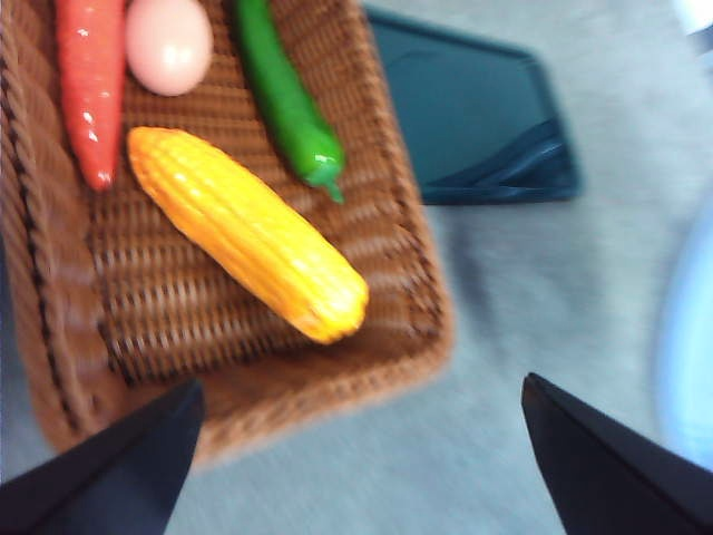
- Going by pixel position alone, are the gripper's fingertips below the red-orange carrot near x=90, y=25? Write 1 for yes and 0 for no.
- 1
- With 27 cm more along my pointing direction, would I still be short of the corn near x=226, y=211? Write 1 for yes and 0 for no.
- 0
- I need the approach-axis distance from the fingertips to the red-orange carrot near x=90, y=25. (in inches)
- 6.0 in
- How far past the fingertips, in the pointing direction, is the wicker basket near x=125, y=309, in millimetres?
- 114 mm
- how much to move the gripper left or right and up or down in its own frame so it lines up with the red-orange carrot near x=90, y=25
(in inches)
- 5.0 in left / 3.7 in up
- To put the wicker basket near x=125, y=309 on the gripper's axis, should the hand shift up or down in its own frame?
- down
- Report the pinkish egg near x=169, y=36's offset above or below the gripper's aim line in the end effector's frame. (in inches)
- 3.6 in up
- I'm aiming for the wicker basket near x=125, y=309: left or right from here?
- left
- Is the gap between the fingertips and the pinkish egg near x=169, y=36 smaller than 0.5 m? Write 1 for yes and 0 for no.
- 1
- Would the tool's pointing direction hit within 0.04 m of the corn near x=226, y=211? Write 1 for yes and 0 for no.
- 0
